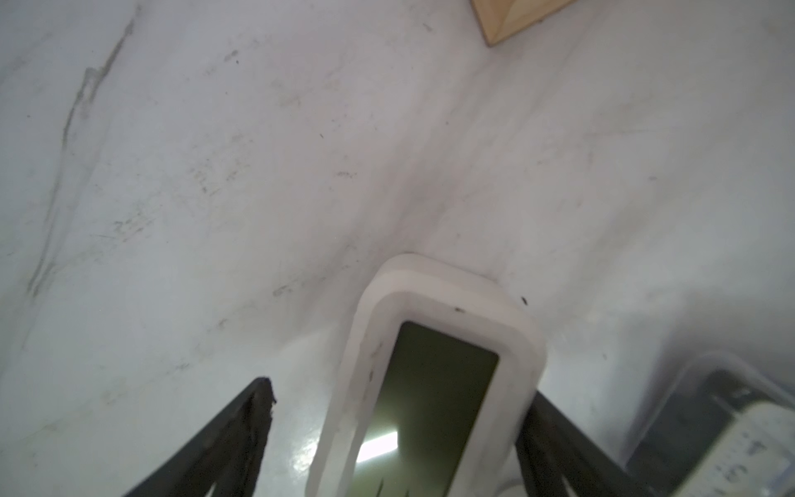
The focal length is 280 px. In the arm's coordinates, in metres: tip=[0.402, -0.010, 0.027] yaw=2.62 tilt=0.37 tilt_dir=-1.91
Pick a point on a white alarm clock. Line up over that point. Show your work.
White alarm clock: at (438, 301)
Going straight down, the gripper lands at: (390, 396)
Error right in the image ≈ 0.013 m
Error up in the image ≈ 0.037 m
Image right, in the arm's axes = (cos(yaw), sin(yaw)) = (cos(2.62), sin(2.62)) = (-0.867, 0.498)
Image up, in the arm's axes = (-sin(yaw), cos(yaw)) = (-0.498, -0.867)
Move = error right × image right + error up × image up = 0.013 × (-0.867, 0.498) + 0.037 × (-0.498, -0.867) = (-0.030, -0.026) m
New position = tip + move = (0.402, -0.010) + (-0.030, -0.026) = (0.372, -0.036) m
Distance to move = √((-0.030)² + (-0.026)²) = 0.040 m
Already lined up (within 0.02 m)? 0.040 ≥ 0.02, so no
